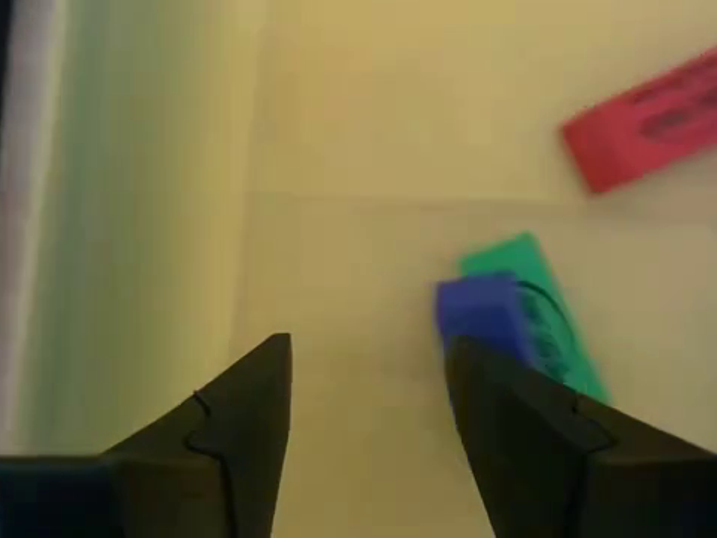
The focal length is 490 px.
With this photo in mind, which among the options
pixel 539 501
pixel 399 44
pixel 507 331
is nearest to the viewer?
pixel 539 501

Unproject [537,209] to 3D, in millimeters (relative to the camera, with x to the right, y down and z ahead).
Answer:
(45, -15, 126)

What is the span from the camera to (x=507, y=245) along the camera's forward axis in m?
0.124

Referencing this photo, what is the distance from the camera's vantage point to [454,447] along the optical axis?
0.124m

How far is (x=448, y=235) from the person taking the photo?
128 millimetres

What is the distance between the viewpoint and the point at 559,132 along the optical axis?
0.416 feet

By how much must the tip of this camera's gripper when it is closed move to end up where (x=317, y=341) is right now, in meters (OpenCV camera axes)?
(-0.014, -0.001, 0.020)

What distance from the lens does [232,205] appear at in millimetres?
134

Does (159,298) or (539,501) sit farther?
(159,298)

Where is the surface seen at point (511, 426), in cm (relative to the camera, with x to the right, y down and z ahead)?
(2.4, 2.5, 7.8)

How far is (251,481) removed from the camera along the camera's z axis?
0.226ft

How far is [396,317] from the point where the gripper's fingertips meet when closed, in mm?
21

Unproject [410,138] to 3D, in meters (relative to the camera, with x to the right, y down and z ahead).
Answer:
(0.014, -0.035, 0.131)

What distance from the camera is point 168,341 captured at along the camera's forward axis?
13.1cm

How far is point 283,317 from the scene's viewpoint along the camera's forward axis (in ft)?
0.430

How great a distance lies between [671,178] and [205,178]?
121 mm

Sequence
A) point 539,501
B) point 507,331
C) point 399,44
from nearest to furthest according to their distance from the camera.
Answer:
point 539,501 → point 507,331 → point 399,44

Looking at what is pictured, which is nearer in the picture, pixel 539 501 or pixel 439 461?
pixel 539 501

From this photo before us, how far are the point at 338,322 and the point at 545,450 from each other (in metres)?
0.069

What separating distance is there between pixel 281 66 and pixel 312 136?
0.075 ft

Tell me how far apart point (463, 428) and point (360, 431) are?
3.7cm

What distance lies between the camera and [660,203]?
0.123 metres

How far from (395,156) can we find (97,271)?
0.086 m

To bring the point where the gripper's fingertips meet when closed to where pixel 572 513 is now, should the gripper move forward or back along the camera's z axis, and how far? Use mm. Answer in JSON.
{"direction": "back", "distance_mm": 46}

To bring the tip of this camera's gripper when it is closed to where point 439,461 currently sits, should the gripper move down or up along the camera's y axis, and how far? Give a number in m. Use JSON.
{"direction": "down", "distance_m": 0.029}

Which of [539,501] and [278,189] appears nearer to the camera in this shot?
[539,501]
